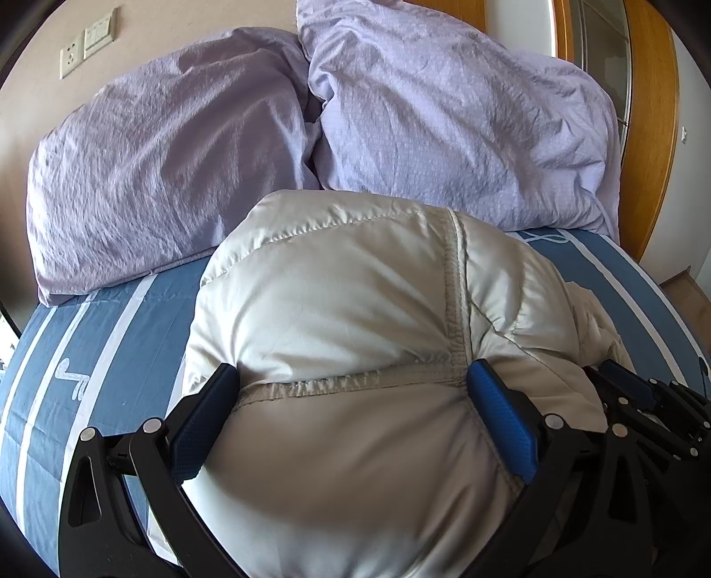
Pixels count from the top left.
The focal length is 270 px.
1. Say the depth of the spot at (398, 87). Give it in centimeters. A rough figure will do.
26 centimeters
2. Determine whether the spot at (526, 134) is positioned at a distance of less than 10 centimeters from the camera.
no
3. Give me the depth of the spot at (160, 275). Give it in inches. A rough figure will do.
12 inches
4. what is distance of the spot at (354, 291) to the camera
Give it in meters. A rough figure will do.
0.11 meters
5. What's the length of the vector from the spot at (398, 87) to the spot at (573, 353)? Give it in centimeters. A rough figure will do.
32 centimeters
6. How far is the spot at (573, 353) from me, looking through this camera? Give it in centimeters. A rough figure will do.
10 centimeters
